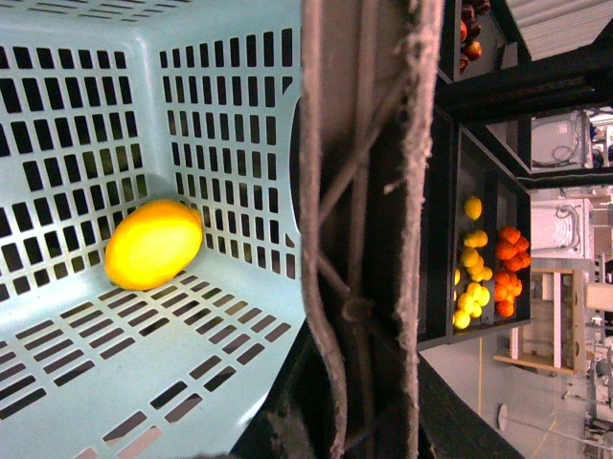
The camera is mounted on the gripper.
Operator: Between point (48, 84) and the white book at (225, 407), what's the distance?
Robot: no white book visible
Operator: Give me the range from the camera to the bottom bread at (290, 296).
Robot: not in frame
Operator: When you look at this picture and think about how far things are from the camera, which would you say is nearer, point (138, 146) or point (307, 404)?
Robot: point (307, 404)
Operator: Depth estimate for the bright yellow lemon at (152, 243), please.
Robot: 14.8 centimeters
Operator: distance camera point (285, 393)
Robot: 6.2 centimeters
